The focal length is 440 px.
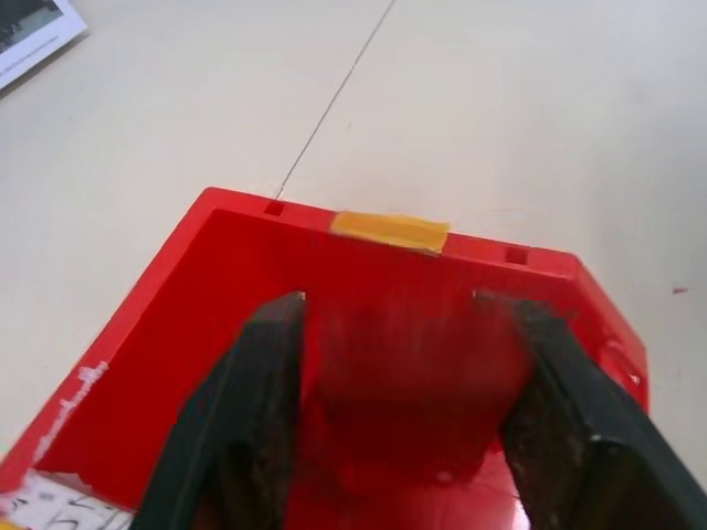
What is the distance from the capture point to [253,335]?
0.073 meters

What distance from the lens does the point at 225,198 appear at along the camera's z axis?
16.2 centimetres

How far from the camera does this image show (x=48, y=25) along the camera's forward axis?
43.3cm

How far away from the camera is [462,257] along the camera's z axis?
0.131 m

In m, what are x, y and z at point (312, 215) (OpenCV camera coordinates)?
(-0.014, -0.017, 0.150)

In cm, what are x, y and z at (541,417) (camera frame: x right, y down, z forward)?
(3.0, 2.4, 6.8)

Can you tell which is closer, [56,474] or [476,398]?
[476,398]

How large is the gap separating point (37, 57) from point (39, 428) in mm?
457

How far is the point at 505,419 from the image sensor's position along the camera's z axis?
0.256 ft

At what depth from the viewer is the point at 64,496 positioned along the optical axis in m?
0.107

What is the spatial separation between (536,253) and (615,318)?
3.5 centimetres

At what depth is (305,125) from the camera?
12.29 inches

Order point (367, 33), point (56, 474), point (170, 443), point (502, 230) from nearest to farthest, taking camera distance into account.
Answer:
point (170, 443)
point (56, 474)
point (502, 230)
point (367, 33)

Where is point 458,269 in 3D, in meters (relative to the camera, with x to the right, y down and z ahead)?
(0.032, 0.001, 0.133)

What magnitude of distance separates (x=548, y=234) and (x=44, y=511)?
234 mm

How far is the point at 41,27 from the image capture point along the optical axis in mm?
429

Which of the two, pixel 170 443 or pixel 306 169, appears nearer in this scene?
pixel 170 443

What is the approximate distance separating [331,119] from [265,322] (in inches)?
10.35

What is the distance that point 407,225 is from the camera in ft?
0.462

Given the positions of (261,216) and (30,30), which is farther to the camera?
(30,30)

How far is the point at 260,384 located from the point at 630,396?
5.5 centimetres

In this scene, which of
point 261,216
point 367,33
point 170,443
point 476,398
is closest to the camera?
point 170,443
